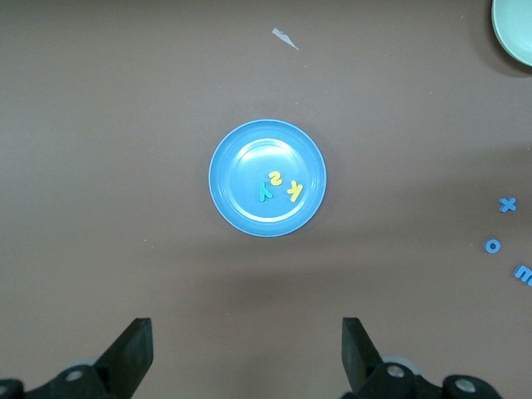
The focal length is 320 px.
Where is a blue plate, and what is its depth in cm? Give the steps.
Location: (267, 170)
Opposite edges: (209, 178), (326, 178)
Apparent size = 326 - 209 = 117 px
Actual size ≈ 19.6 cm
Distance from the camera = focal length · actual size / apparent size = 320 · 19.6 / 117 = 53.6 cm
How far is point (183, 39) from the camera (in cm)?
54.7
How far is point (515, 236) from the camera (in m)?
0.562
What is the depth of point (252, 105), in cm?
55.5
